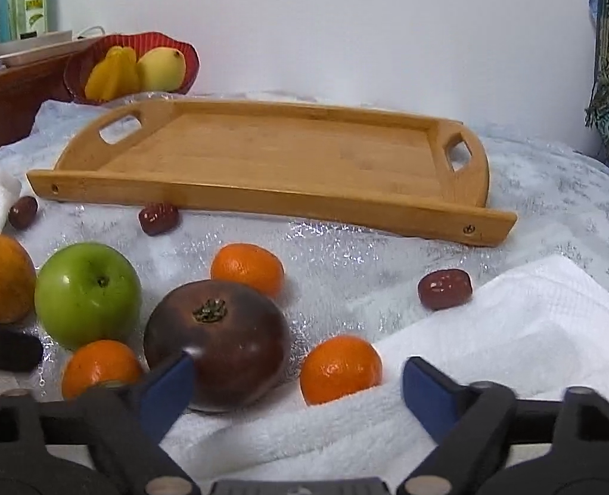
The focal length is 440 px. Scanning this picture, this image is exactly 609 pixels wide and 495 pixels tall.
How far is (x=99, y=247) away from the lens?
208mm

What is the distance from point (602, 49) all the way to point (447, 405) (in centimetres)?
79.8

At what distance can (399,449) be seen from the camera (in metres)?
0.151

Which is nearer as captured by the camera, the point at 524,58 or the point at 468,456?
the point at 468,456

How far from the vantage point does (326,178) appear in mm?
357

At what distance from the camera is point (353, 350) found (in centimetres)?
18.0

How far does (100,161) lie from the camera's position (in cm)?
37.6

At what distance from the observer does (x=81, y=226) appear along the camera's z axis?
304 mm

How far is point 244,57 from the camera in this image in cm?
79.5

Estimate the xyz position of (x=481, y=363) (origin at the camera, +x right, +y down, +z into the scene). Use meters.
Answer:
(0.084, 0.055, 0.194)

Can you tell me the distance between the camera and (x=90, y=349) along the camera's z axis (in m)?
0.181

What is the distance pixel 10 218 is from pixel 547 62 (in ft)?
2.747

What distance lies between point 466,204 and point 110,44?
676 mm

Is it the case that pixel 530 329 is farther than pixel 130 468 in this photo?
Yes

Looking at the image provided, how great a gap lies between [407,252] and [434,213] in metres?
0.031

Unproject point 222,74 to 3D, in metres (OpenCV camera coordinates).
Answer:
(-0.161, -0.341, 0.819)

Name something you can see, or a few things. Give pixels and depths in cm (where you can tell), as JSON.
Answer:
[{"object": "glittery cloth", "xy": [574, 207]}, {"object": "green apple", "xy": [87, 292], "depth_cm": 19.0}, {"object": "bare wooden tray", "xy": [270, 160], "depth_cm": 39.0}]

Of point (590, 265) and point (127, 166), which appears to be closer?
point (590, 265)
